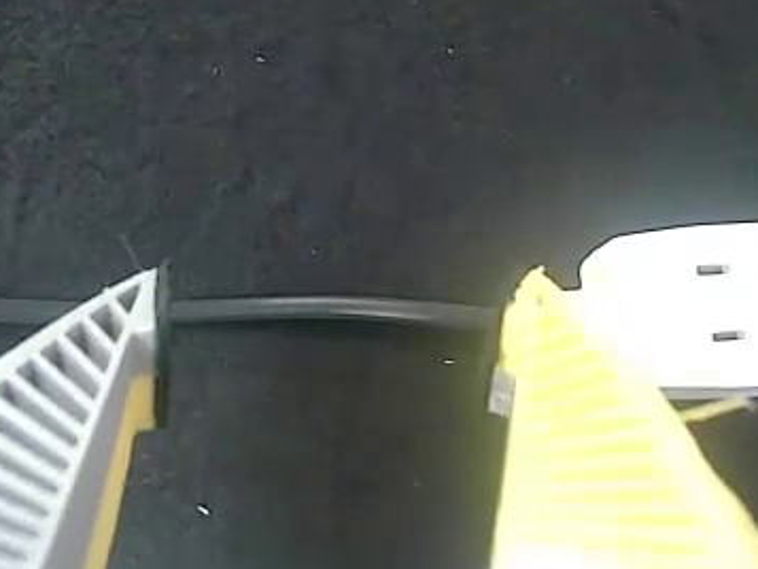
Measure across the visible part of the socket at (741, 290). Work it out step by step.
Actual size ≈ 3.0 cm
Opposite edges: (738, 224), (746, 396)
Size in pixels = √((746 − 738)² + (396 − 224)²) = 172 px
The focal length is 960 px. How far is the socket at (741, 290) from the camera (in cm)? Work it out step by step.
Distance from the camera = focal length × actual size / size in pixels = 960 × 3.0 / 172 = 16.7 cm
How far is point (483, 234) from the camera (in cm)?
19.5
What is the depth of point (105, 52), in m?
0.211
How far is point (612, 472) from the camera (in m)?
0.091
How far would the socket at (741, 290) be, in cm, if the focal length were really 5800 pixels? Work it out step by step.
Distance from the camera = focal length × actual size / size in pixels = 5800 × 3.0 / 172 = 101.2 cm
